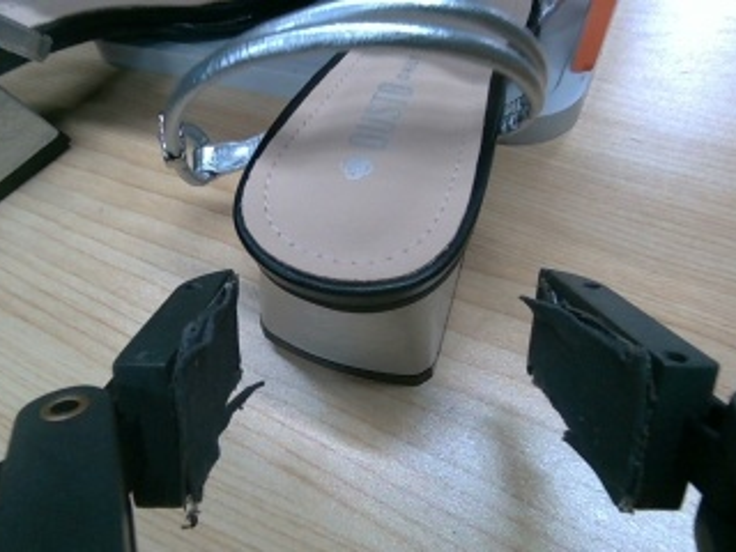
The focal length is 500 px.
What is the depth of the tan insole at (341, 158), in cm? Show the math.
Physical size: about 5.5 cm
Edges: (267, 144), (473, 183)
Size in pixels = sqrt((473 - 267)^2 + (183 - 144)^2) = 210 px
Distance from the camera = focal length * physical size / size in pixels = 500 * 5.5 / 210 = 13.1 cm
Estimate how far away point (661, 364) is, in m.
0.065
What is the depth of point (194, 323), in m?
0.077
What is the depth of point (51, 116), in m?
0.234
